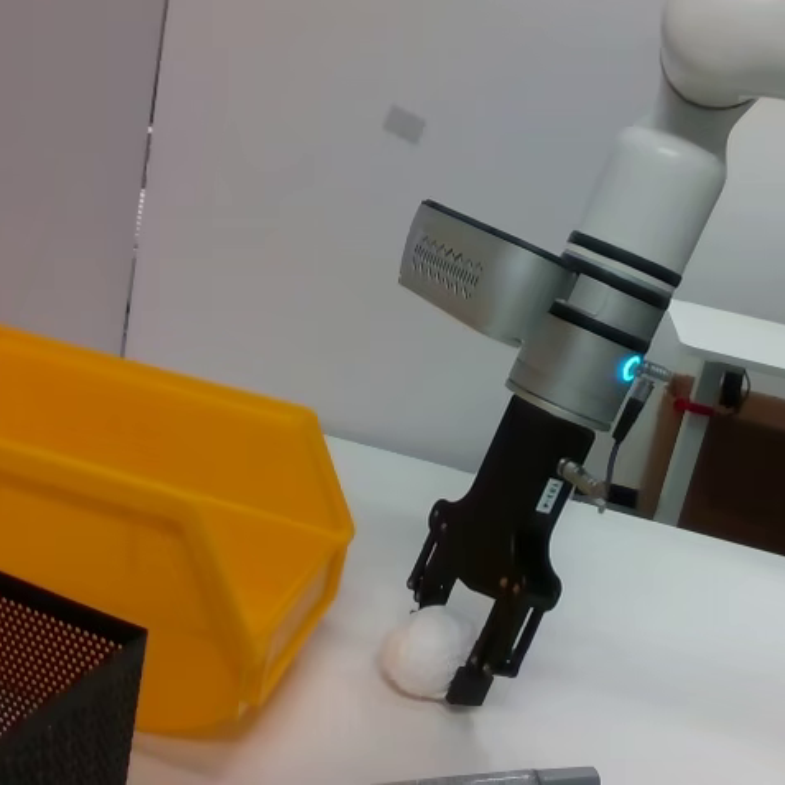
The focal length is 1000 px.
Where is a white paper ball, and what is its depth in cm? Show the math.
Location: (427, 649)
Endpoints: (401, 691), (447, 611)
Apparent size = √((447 − 401)² + (691 − 611)²) = 92 px
True size ≈ 4.5 cm
Distance = focal length × true size ÷ apparent size = 1000 × 4.5 ÷ 92 = 48.9 cm
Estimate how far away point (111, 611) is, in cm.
41.5
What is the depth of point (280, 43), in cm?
75.7
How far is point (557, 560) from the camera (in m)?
0.703
